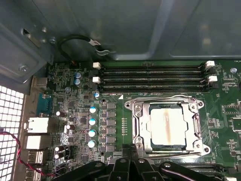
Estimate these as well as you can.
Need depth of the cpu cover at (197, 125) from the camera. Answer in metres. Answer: Approx. 0.182 metres
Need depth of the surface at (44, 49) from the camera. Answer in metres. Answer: Approx. 0.154 metres
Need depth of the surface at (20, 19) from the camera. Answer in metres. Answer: Approx. 0.120 metres
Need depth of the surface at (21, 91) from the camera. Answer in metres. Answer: Approx. 0.160 metres
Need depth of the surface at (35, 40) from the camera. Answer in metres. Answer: Approx. 0.137 metres
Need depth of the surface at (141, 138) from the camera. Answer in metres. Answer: Approx. 0.181 metres
